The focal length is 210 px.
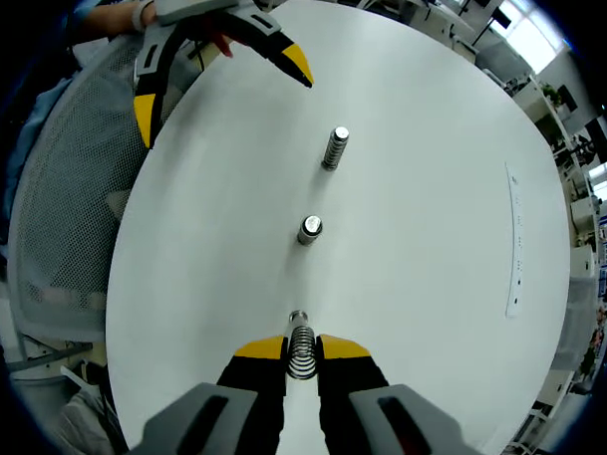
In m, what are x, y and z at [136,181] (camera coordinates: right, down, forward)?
(-0.213, -0.062, 0.202)

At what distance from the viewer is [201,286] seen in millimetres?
185

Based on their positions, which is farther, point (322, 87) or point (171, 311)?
point (322, 87)

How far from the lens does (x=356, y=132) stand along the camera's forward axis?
23.2 cm

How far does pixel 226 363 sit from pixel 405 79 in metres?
0.48

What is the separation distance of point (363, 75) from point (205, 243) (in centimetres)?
32.7

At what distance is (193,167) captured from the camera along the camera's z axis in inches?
8.24

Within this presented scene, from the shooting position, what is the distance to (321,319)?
0.19 m

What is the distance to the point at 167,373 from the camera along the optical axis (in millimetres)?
160

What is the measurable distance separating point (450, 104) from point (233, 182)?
1.293 feet

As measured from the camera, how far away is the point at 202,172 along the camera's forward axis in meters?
0.21

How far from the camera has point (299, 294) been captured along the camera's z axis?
0.19 m

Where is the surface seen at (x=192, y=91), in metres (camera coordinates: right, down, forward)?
(-0.164, -0.207, 0.234)

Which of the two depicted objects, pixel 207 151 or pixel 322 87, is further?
pixel 322 87

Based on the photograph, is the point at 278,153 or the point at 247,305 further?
the point at 278,153

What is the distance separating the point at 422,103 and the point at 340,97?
14.5 cm

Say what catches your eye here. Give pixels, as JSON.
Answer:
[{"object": "grey mesh chair", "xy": [65, 212]}]

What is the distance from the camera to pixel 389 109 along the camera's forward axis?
24.6 centimetres
